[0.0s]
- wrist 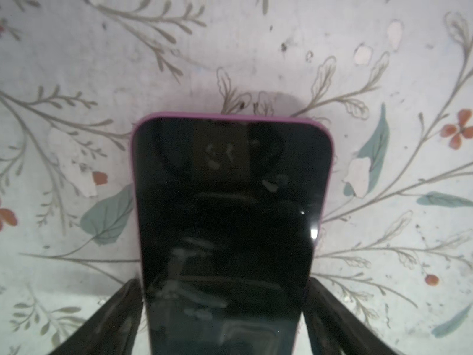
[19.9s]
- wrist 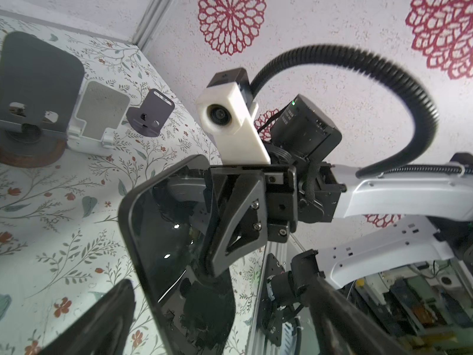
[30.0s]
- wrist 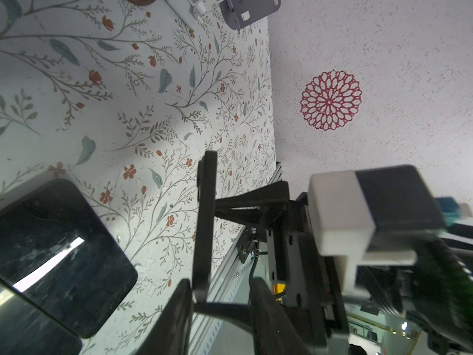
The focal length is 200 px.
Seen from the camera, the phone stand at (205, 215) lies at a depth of 3.4 inches.
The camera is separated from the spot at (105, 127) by 7.7 inches.
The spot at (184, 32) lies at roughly 11.0 inches from the camera.
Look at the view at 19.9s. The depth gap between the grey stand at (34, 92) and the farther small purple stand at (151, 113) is 8.1 inches.
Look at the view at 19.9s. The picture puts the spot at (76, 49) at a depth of 16.4 inches.
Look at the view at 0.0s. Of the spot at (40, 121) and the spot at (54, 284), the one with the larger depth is the spot at (54, 284).
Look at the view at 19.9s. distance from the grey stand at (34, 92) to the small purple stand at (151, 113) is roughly 8.4 inches
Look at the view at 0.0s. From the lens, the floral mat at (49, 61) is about 2.5 inches away.
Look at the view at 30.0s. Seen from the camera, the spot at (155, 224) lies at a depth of 10.4 inches.
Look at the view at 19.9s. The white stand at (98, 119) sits 12.0 inches from the camera.
